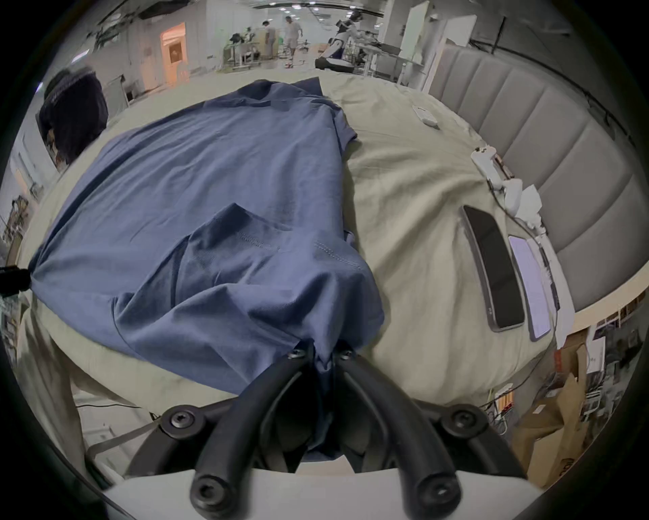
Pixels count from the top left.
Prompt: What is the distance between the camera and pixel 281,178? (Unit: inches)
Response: 7.4 inches, roughly.

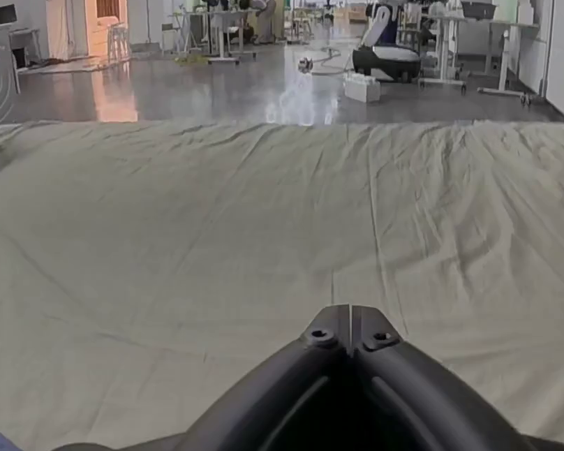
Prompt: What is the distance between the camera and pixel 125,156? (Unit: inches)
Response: 34.7 inches, roughly.

